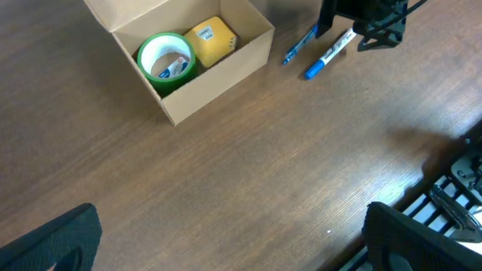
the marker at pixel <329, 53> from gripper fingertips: 17.1 inches
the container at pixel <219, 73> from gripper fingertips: 12.1 inches
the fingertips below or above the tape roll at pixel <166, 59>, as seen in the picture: below
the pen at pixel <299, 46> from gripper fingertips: 17.1 inches
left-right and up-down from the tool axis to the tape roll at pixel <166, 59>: 4.7 inches left, 1.6 inches down
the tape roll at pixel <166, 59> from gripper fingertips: 16.7 inches
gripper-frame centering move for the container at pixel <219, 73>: 0.9 inches left, 1.5 inches down
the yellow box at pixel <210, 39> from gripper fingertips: 16.4 inches
